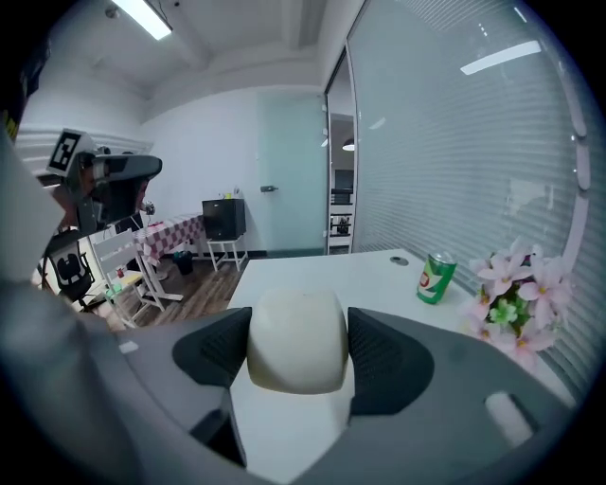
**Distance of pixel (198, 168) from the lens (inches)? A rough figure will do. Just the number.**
64

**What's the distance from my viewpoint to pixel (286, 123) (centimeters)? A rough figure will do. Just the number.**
154

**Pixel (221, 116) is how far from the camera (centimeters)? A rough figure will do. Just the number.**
142

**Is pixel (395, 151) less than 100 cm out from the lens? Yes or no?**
yes

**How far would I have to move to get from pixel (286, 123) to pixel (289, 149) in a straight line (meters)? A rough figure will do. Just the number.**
0.35

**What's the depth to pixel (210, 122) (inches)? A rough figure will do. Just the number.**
56

